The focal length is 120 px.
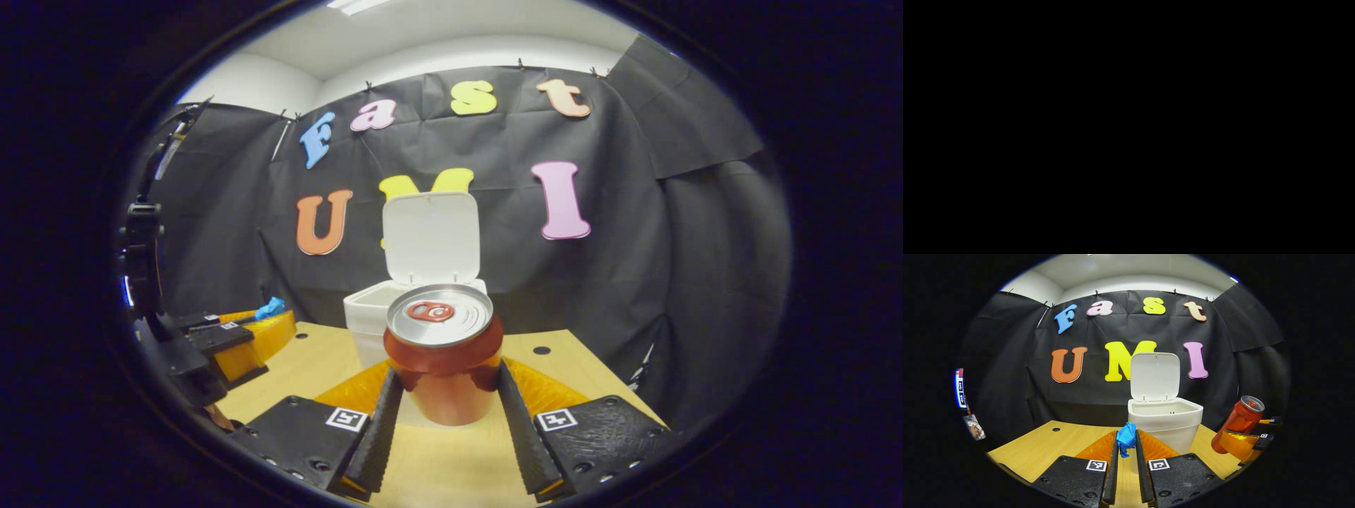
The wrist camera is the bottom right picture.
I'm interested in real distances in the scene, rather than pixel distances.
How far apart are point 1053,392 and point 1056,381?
8.7 centimetres

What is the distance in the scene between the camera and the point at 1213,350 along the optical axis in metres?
0.607

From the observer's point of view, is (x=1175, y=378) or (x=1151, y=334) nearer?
(x=1175, y=378)

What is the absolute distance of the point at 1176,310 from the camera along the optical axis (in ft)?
2.175

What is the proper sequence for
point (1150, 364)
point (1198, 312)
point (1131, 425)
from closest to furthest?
point (1131, 425) < point (1150, 364) < point (1198, 312)

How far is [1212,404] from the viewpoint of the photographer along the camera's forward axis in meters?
0.636

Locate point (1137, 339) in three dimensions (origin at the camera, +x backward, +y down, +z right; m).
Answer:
(-0.679, -0.319, 0.065)

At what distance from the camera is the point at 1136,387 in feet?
1.263

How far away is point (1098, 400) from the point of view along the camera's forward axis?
0.653 m

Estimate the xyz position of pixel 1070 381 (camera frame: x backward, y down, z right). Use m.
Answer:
(-0.660, -0.011, -0.368)

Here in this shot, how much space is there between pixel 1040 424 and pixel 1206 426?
125.5 cm

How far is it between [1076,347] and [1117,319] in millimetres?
362

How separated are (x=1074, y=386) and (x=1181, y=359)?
2.355 ft

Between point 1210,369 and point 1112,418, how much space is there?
0.752 m

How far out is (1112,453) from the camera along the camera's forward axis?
0.085 meters

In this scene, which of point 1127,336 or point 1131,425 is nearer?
point 1131,425

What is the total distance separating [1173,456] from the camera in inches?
2.96

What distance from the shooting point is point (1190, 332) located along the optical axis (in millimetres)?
649

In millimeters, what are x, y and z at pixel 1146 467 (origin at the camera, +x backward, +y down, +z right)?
(-63, 74, 15)

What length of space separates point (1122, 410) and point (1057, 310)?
1096mm

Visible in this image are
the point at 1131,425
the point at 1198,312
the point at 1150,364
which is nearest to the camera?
the point at 1131,425

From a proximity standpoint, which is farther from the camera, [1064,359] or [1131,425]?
[1064,359]

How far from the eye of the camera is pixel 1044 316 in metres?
0.626
